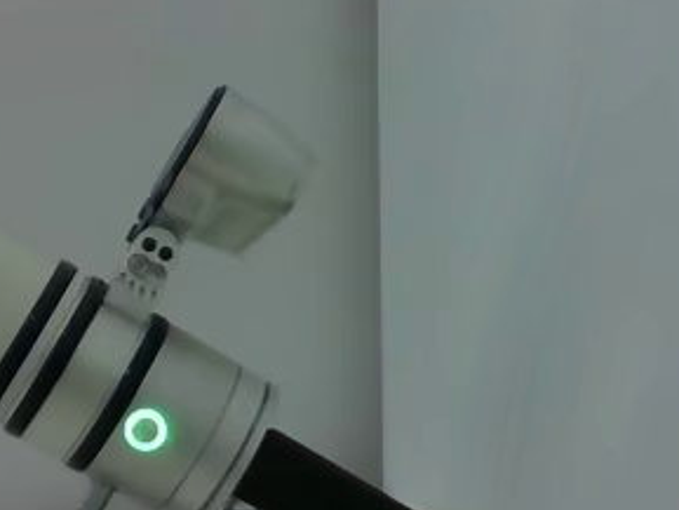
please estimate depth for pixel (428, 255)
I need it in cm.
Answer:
The depth is 84.9 centimetres.
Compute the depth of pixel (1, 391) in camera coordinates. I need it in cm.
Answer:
Somewhere near 38.5 centimetres.
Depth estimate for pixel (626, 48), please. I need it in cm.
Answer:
Looks like 68.2 centimetres.
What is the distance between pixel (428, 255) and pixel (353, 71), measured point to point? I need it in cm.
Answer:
Estimated: 13.0 centimetres.
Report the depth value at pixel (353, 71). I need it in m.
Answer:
About 0.893 metres from the camera.
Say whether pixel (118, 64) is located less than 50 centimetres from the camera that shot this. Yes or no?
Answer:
no
